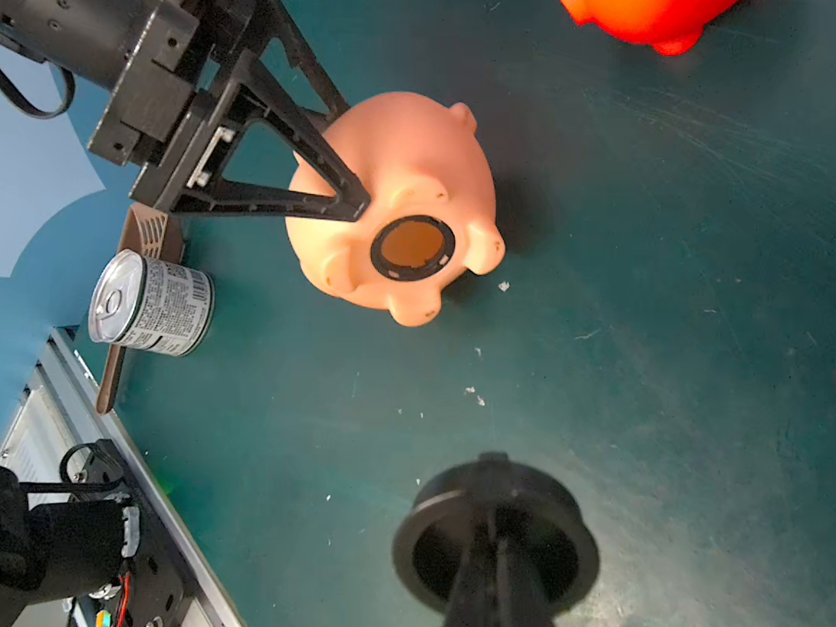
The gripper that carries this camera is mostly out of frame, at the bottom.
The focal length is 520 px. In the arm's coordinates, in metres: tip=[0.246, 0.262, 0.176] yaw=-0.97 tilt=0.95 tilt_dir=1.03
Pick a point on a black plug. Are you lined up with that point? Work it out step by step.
Black plug: pixel (434, 558)
Going straight down, the gripper lands at: (674, 530)
Gap right in the image ≈ -0.011 m
Gap up in the image ≈ 0.002 m
Image right, in the arm's axes = (cos(yaw), sin(yaw)) = (cos(-0.97), sin(-0.97)) = (0.565, -0.825)
Image up, in the arm's axes = (-sin(yaw), cos(yaw)) = (0.825, 0.565)
Move = gap right × image right + gap up × image up = -0.011 × (0.565, -0.825) + 0.002 × (0.825, 0.565) = (-0.005, 0.010) m
Goal = tip + move = (0.246, 0.262) + (-0.005, 0.010) = (0.241, 0.272) m
Distance to move = √((-0.005)² + 0.010²) = 0.011 m
Lined up (within 0.02 m)? 0.011 < 0.02, so yes
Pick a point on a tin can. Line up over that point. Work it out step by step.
Tin can: pixel (149, 304)
Going straight down, the gripper lands at: (674, 530)
Gap right in the image ≈ -0.381 m
Gap up in the image ≈ 0.147 m
Image right, in the arm's axes = (cos(yaw), sin(yaw)) = (cos(-0.97), sin(-0.97)) = (0.565, -0.825)
Image up, in the arm's axes = (-sin(yaw), cos(yaw)) = (0.825, 0.565)
Move = gap right × image right + gap up × image up = -0.381 × (0.565, -0.825) + 0.147 × (0.825, 0.565) = (-0.094, 0.397) m
Goal = tip + move = (0.246, 0.262) + (-0.094, 0.397) = (0.152, 0.659) m
Distance to move = √((-0.094)² + 0.397²) = 0.408 m
Lined up before moving (within 0.02 m)? 0.408 ≥ 0.02, so no
